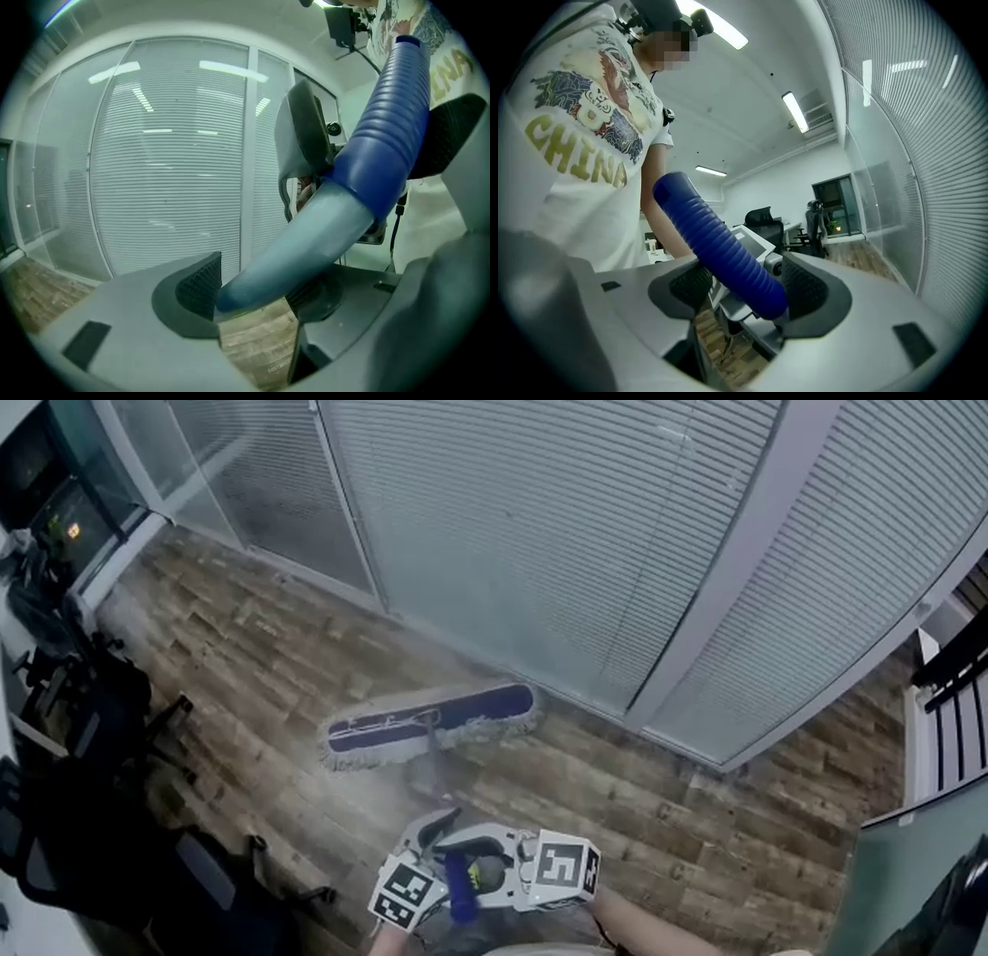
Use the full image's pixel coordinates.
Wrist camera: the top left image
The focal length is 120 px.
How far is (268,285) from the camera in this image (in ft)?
0.218

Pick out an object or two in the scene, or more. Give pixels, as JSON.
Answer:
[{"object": "pale grey-blue pole", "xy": [307, 229]}]

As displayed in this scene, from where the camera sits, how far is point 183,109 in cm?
65.9

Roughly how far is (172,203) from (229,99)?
3.013 feet

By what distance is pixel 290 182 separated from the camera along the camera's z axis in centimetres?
107.9

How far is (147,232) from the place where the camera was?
669 millimetres

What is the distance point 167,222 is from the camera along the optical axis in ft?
2.367

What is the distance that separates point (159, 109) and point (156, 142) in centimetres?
26.5

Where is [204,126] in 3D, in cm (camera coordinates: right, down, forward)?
(-32.2, -50.4, 73.5)

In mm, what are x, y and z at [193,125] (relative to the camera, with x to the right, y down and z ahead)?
(-394, -502, 707)

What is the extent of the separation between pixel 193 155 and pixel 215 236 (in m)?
0.640

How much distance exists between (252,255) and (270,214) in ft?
1.424

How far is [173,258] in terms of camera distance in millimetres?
752

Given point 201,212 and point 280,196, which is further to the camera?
point 280,196

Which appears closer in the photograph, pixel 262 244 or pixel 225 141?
pixel 225 141

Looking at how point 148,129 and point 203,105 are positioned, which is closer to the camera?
point 148,129

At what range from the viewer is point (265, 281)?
0.219ft

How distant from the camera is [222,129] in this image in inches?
30.93
